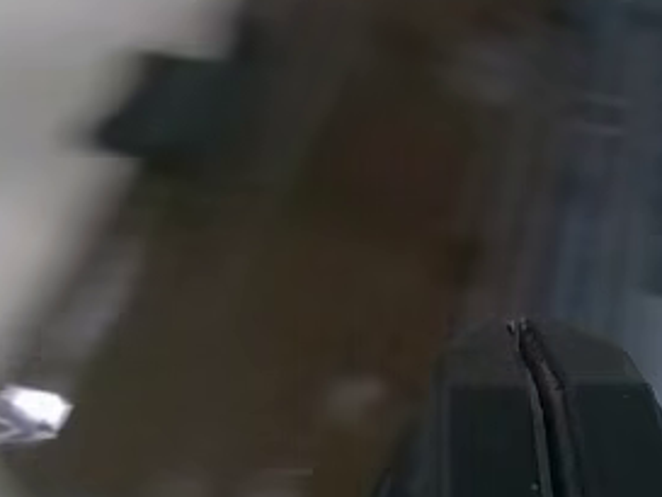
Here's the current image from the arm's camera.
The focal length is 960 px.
<question>Depth ordering question: the surface at column 655, row 449 in front of the surface at column 607, row 258 relative to the camera?</question>
<answer>yes</answer>
<question>Need depth of the surface at column 415, row 456 from the camera. In meters, please.</question>
<answer>approx. 0.069 m</answer>
<question>Answer this for the image: the surface at column 178, row 490 closer to the camera than the surface at column 81, row 280?</question>
<answer>yes</answer>
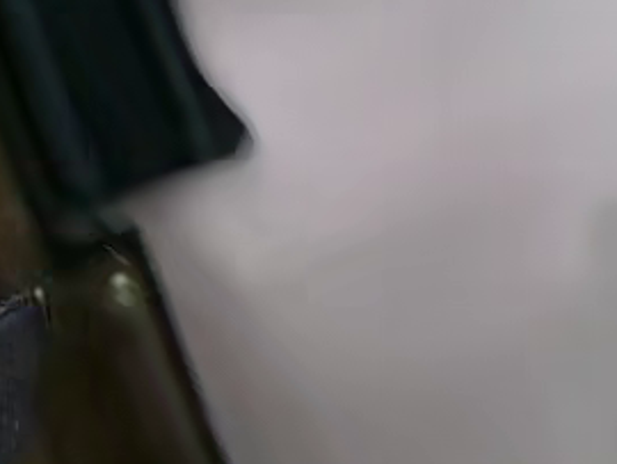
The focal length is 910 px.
<question>Need depth of the surface at column 193, row 419 from the camera. In meters, please.</question>
<answer>approx. 0.116 m</answer>
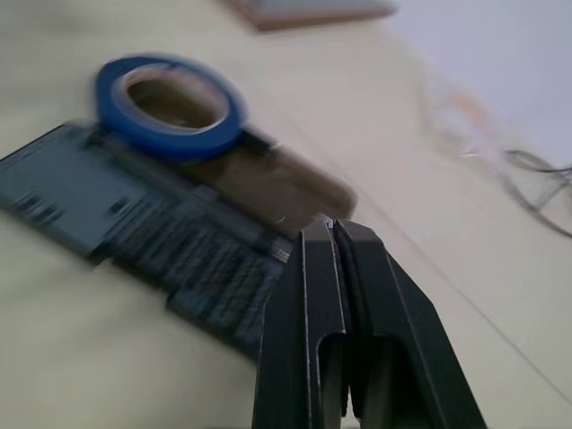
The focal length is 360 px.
<question>Need depth of the surface at column 116, row 137 from the camera. In meters, please.</question>
<answer>approx. 0.244 m</answer>
